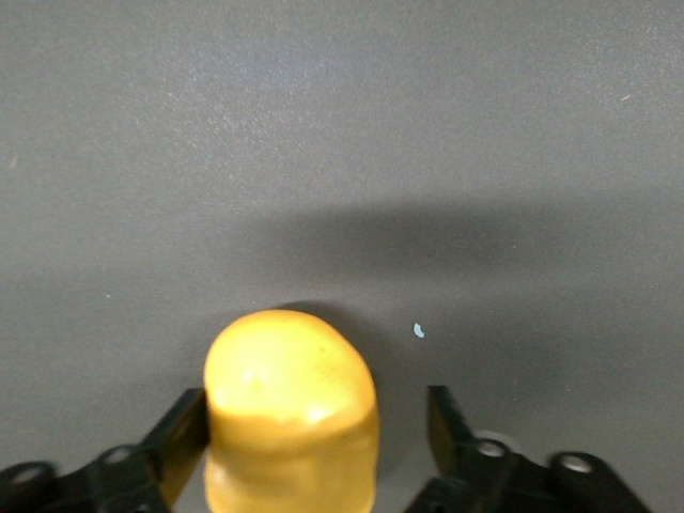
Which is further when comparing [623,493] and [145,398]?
[145,398]

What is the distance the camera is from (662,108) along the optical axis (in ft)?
0.512

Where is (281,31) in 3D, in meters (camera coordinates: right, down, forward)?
(-0.023, -0.084, 0.151)

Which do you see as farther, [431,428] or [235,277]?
[235,277]

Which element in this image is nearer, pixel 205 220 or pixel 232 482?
pixel 232 482

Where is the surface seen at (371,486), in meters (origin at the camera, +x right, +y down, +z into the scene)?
(0.009, 0.081, 0.148)

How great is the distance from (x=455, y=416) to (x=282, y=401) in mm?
54

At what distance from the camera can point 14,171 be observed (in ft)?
0.527

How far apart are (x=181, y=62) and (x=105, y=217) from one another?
0.067m

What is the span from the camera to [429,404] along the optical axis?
15.0 centimetres

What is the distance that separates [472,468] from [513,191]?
4.14 inches

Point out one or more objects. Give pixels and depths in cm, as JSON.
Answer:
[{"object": "potato", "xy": [291, 413], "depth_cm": 12.9}]

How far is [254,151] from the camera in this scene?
159 mm

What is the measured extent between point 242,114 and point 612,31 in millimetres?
141

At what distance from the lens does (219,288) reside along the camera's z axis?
0.170 metres

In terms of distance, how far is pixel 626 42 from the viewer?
15.2 cm

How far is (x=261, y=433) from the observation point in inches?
5.10

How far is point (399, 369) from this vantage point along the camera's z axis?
17.6 centimetres
